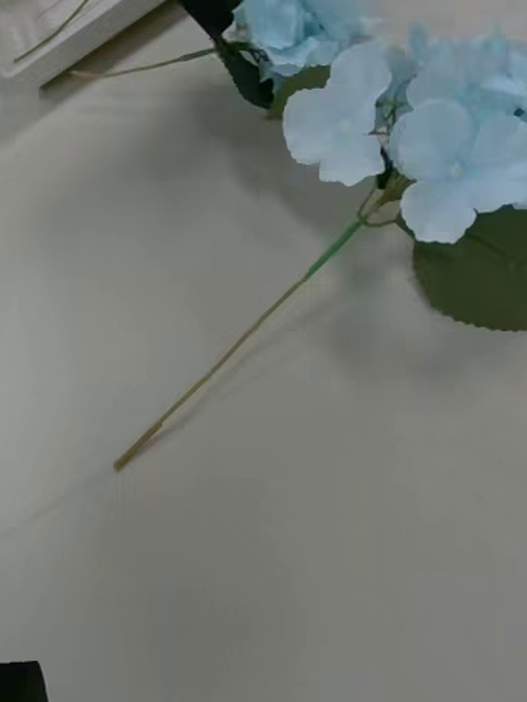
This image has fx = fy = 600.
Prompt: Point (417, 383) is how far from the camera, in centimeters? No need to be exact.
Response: 30

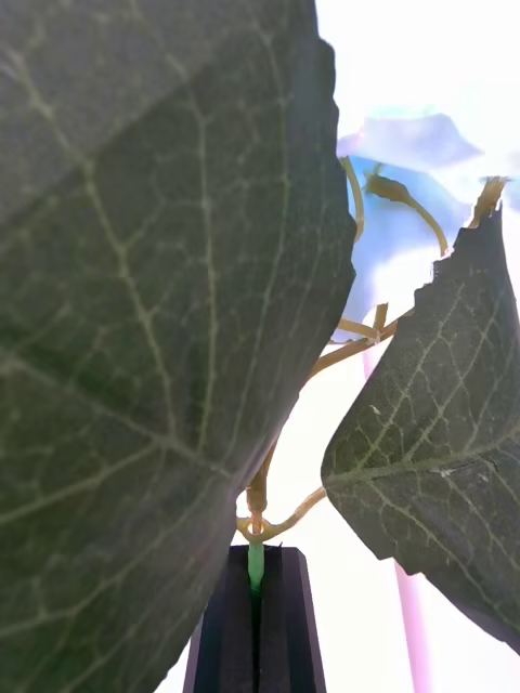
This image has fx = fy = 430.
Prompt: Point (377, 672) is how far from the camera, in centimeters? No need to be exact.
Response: 25

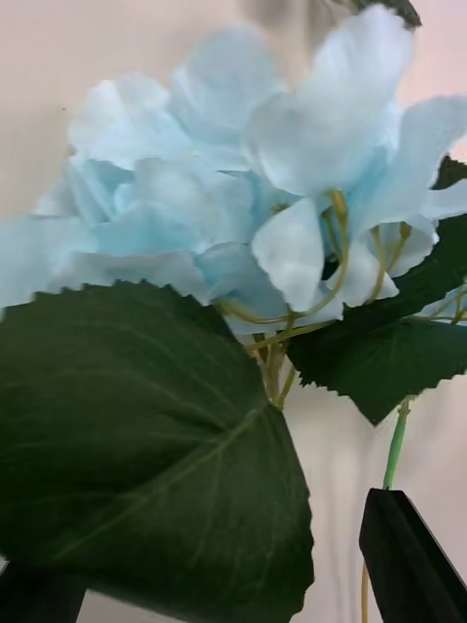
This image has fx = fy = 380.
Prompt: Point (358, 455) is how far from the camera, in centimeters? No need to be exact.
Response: 22

